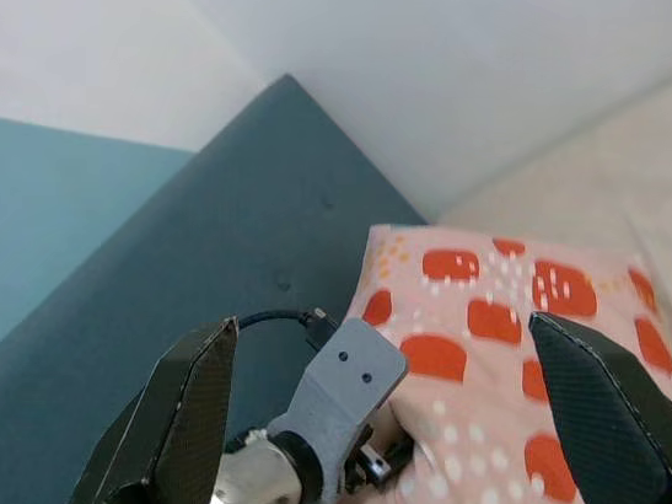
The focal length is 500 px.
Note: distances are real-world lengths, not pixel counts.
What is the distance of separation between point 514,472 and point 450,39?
708 millimetres

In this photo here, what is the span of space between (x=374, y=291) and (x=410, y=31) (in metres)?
0.521

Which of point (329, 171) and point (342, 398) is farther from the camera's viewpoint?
point (329, 171)

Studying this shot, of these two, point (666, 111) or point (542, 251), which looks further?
point (666, 111)

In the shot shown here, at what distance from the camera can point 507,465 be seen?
0.369 meters

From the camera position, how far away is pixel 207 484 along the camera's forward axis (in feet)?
0.287

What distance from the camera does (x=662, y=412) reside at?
0.242ft

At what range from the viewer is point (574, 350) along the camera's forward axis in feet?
0.306

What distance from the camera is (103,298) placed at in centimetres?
52.6

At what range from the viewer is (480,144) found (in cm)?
91.8

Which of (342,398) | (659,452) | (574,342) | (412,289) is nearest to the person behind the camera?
(659,452)

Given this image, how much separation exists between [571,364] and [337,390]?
196mm

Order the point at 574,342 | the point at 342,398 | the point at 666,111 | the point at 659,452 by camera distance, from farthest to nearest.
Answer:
1. the point at 666,111
2. the point at 342,398
3. the point at 574,342
4. the point at 659,452

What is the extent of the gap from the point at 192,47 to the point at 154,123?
0.184 m

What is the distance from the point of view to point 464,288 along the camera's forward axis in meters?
0.515

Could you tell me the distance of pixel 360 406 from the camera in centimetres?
27.0

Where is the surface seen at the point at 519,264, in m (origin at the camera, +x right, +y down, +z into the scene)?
(0.198, 0.014, 0.537)

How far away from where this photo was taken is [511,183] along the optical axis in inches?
36.84

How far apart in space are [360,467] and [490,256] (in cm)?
29.4

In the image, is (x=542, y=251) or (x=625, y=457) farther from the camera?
(x=542, y=251)

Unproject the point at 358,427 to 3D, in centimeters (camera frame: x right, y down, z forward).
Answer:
(1.2, 9.5, 26.9)

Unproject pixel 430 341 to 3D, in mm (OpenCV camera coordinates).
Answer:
(89, 84, 468)

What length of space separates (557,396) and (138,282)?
1.744 ft
